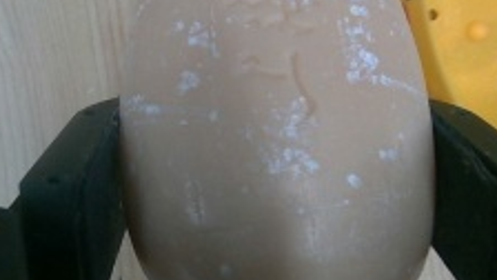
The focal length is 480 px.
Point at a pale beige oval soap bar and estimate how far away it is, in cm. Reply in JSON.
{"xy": [276, 130], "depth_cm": 7.2}
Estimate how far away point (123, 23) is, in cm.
19.3
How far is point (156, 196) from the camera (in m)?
0.078
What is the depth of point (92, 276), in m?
0.071
